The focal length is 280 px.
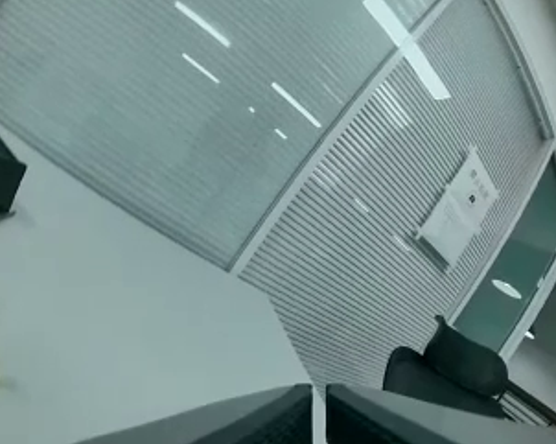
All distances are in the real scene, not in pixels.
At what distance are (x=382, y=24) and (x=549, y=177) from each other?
1.442m

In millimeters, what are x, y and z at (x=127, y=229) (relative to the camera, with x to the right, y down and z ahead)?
(-354, 12, 630)

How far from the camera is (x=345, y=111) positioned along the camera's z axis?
33.59 inches

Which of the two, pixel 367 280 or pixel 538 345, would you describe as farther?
pixel 538 345

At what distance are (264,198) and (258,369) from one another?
533 mm

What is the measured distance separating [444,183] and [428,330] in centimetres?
71.2

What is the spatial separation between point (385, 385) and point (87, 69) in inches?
44.04

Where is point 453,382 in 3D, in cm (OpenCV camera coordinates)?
(48.9, 45.2, 60.5)

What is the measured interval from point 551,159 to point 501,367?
1462 millimetres

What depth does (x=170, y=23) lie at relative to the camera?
67.7 centimetres

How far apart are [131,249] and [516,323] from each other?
2260 mm

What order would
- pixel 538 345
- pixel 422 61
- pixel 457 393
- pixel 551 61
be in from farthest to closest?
1. pixel 538 345
2. pixel 551 61
3. pixel 422 61
4. pixel 457 393

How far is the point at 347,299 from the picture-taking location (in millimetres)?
994

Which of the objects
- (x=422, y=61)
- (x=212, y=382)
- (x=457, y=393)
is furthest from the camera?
(x=422, y=61)

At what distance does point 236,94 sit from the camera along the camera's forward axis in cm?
76.8

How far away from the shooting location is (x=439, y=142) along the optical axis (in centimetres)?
97.1

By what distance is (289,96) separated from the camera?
0.808m

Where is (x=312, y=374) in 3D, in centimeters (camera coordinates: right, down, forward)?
(12.5, 61.7, 100.9)

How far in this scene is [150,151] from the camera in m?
0.740

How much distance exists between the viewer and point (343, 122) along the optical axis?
85.1 cm

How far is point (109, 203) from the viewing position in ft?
2.271

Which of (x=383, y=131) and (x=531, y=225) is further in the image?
(x=531, y=225)

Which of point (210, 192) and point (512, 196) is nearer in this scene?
point (210, 192)
